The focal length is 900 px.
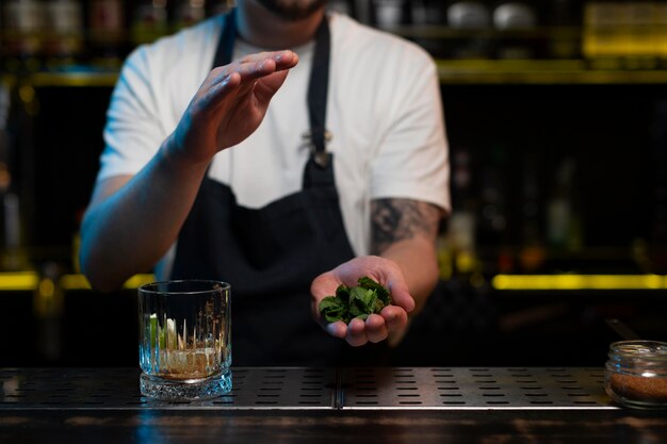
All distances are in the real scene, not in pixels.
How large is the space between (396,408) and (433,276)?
1.97ft

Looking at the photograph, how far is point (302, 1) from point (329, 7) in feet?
4.29

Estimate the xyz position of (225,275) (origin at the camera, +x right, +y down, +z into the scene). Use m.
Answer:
(-0.22, 0.11, 1.81)

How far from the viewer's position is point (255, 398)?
1242 millimetres

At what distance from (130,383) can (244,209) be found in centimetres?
59

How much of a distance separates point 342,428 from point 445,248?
6.69ft

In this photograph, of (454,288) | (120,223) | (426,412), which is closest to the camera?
(426,412)

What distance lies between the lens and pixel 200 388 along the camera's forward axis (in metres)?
1.23

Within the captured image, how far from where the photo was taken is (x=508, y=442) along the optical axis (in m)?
1.06

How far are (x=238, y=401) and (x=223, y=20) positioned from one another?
108 centimetres

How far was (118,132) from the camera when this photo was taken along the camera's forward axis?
1.87 meters

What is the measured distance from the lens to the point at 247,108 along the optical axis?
1355mm

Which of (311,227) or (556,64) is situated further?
(556,64)

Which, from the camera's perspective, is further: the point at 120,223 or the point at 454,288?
the point at 454,288

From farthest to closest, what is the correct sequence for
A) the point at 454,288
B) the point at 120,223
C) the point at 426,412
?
the point at 454,288, the point at 120,223, the point at 426,412

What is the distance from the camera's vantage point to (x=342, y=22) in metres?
2.07

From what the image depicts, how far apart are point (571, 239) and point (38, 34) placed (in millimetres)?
1984

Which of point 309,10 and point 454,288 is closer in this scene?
point 309,10

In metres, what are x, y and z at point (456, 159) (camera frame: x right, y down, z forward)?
(0.44, -0.23, 3.24)

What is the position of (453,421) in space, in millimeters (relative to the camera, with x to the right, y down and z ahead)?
(152, 252, 1144)

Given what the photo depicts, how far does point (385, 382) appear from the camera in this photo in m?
1.34

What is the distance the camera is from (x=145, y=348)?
4.03 feet

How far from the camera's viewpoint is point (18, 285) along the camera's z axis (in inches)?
121
